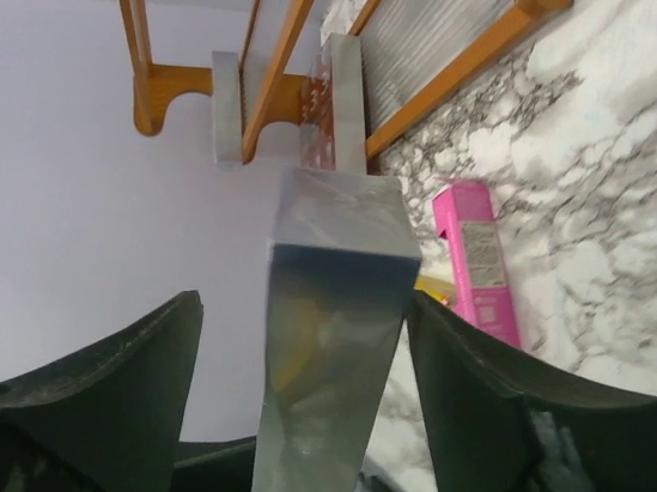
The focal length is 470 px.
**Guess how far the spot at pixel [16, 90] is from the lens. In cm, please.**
72

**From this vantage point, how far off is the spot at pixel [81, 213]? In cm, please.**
73

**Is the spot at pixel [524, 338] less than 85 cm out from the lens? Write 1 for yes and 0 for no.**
1

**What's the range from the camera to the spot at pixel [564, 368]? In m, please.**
0.32

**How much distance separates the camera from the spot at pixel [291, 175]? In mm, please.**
143

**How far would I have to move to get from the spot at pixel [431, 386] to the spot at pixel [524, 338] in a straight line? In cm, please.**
27

